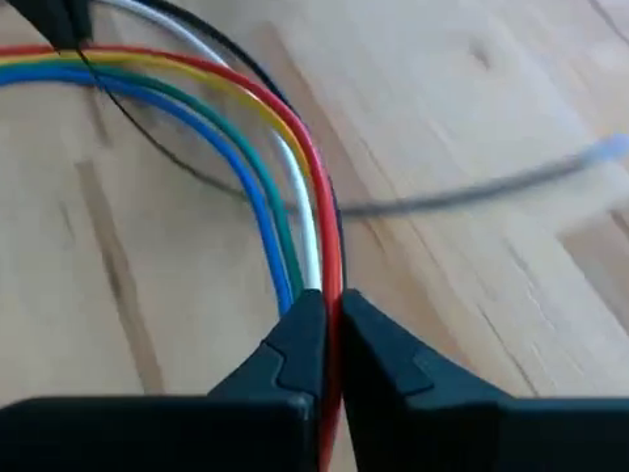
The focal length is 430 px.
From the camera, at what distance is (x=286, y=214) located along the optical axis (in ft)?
0.591

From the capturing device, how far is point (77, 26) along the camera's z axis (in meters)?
0.137

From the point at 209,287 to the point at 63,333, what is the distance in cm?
6.2

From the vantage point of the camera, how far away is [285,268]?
17.2cm

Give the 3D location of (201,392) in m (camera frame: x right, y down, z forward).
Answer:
(-0.044, 0.060, 0.161)

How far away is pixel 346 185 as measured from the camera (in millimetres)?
187

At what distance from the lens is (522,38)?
0.212 meters

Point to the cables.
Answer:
(264, 171)

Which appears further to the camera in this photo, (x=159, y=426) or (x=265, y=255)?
(x=265, y=255)

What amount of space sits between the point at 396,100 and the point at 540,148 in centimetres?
6.7

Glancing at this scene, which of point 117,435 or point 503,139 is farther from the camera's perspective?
point 503,139

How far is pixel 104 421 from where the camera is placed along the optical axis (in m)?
0.033

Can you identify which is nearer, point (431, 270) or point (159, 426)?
point (159, 426)

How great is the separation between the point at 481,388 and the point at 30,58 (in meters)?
0.253

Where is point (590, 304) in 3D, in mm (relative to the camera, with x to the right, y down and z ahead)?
(107, 27, 171)

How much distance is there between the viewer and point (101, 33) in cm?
21.7

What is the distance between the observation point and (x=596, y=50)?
20.9 cm

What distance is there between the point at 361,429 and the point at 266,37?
194 millimetres
